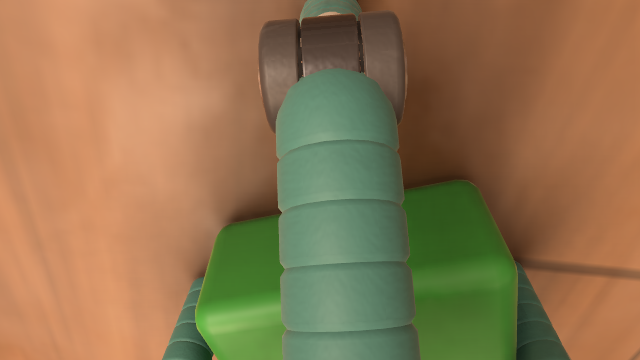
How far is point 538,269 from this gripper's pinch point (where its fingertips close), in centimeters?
6.9

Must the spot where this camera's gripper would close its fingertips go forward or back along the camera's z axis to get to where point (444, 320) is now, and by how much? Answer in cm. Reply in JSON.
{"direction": "back", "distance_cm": 3.1}

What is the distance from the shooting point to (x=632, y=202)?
12.9 centimetres

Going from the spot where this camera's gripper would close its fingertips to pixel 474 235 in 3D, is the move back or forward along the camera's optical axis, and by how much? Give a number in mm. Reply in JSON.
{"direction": "back", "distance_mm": 31}

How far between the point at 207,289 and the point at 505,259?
2.79 inches

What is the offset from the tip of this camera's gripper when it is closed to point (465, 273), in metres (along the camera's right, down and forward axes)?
(0.024, 0.010, -0.037)

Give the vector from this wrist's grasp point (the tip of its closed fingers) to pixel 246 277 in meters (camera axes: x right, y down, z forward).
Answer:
(-0.026, 0.014, -0.023)

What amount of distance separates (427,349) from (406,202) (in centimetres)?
3.7

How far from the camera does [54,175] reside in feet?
0.405

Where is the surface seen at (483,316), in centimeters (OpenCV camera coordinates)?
(3.7, 3.1, 10.0)

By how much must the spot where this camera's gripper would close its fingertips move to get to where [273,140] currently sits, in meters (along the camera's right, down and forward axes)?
(-0.020, -0.021, -0.015)

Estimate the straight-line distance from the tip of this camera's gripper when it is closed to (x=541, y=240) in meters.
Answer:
0.063

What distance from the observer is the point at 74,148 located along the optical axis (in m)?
0.118

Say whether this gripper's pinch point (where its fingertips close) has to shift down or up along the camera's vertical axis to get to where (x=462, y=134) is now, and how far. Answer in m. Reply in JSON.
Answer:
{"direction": "up", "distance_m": 0.022}

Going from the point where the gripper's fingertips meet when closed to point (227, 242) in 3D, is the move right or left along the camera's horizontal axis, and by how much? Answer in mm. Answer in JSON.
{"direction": "left", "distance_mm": 34}

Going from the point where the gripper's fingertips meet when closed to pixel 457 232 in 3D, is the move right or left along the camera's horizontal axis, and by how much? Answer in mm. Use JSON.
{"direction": "right", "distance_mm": 25}

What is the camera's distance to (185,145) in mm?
118

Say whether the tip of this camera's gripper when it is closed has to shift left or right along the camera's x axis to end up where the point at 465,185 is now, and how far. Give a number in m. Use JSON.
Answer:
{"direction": "right", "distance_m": 0.031}

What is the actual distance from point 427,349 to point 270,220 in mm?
54

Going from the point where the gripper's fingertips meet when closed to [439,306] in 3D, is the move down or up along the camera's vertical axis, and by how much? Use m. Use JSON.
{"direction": "down", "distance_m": 0.018}
